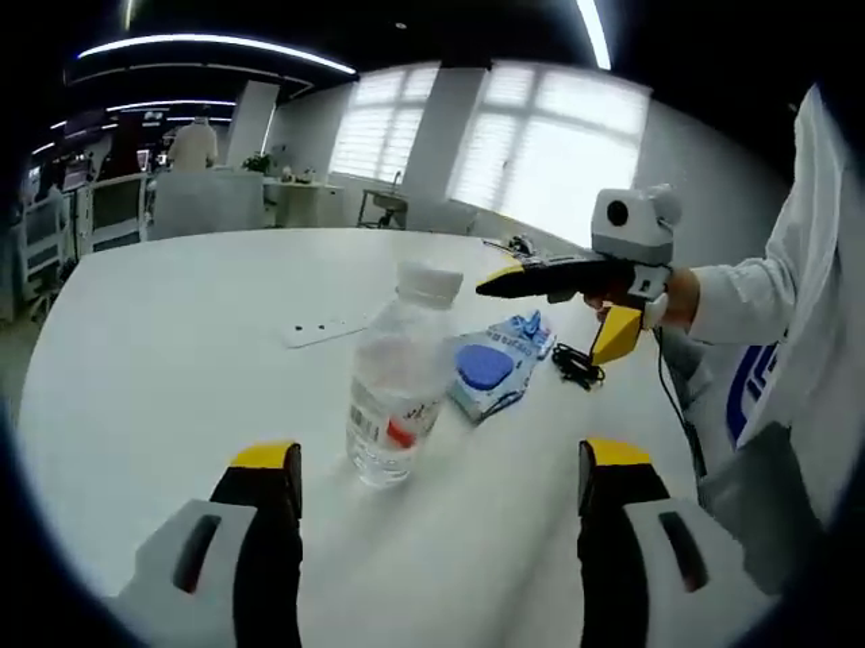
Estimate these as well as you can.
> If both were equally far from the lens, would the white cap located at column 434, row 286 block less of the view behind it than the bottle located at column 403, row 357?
yes
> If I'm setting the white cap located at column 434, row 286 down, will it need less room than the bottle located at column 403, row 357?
yes
